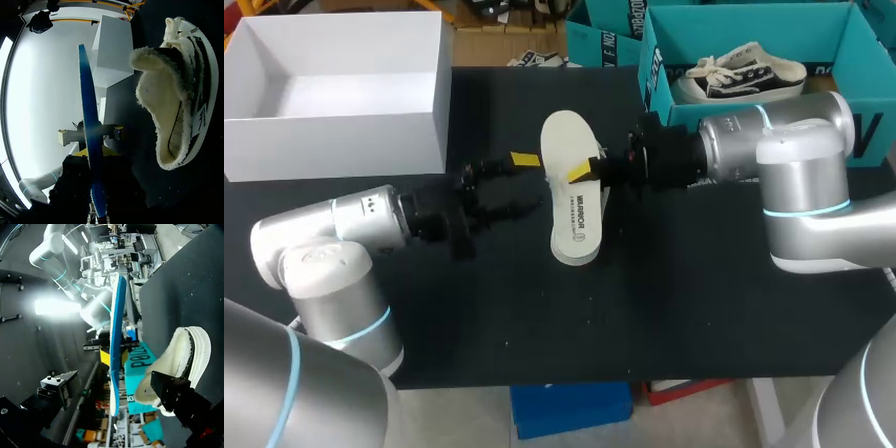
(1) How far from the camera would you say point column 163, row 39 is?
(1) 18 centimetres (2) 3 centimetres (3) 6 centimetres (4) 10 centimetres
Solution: 1
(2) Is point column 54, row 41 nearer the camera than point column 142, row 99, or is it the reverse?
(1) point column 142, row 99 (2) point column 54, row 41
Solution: 1
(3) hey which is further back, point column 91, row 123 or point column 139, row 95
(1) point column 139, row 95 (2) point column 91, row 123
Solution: 1
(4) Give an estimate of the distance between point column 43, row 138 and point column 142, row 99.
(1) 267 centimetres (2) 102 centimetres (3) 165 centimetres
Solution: 3
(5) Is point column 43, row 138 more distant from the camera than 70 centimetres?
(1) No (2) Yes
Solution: 2
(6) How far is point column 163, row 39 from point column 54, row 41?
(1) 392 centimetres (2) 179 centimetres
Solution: 2
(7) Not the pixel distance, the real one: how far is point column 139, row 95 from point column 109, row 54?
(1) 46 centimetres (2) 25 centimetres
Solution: 2
